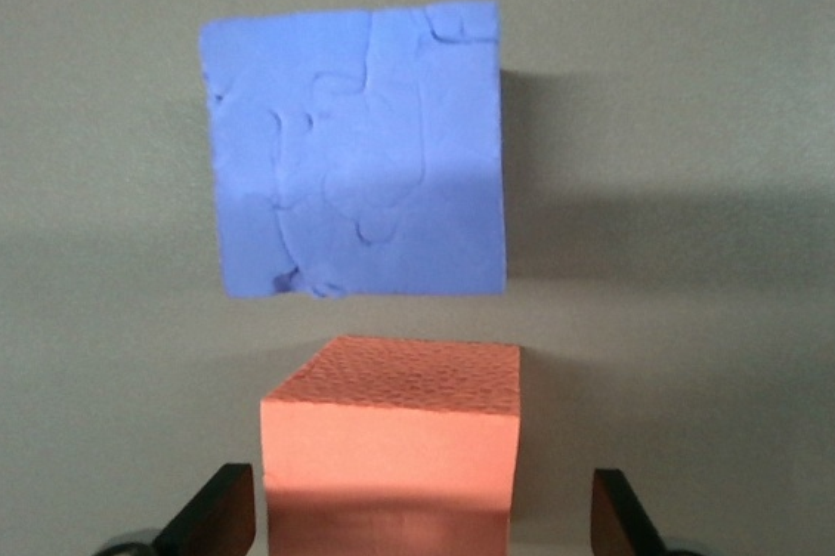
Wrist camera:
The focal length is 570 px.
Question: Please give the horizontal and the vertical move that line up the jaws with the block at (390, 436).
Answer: Shift it 0.5 cm left and 3.2 cm up.

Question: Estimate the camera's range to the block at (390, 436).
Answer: Depth: 12.5 cm.

